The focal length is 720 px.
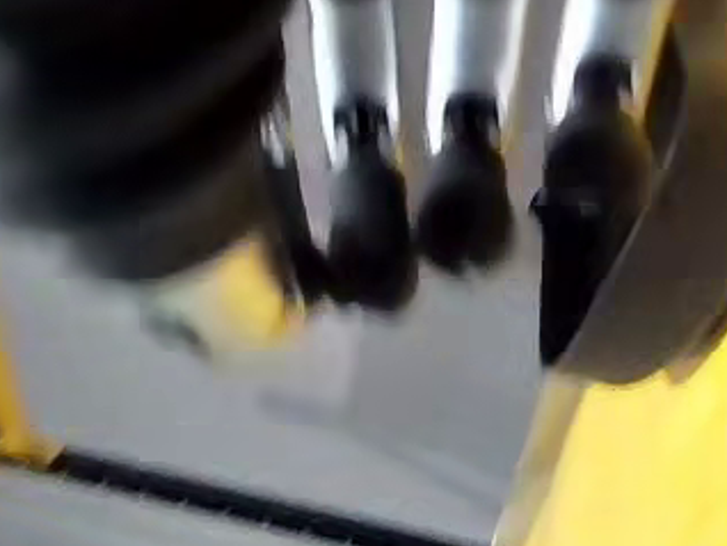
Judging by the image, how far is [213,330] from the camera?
0.338ft

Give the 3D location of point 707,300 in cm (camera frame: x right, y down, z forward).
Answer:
(10.7, 0.9, 22.0)

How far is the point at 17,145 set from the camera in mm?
68

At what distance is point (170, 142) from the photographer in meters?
0.073

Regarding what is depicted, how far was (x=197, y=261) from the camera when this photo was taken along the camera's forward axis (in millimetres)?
89

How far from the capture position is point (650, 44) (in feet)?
0.433

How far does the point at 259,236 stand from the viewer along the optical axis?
9.7 cm

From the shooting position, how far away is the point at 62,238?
0.253 ft

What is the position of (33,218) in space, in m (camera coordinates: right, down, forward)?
(-0.033, -0.005, 0.074)

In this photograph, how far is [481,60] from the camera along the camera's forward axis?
0.455 feet

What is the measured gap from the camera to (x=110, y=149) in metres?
0.070

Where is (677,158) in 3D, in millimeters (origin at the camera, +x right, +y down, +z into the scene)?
(94, -34, 211)

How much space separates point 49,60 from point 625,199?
0.100m
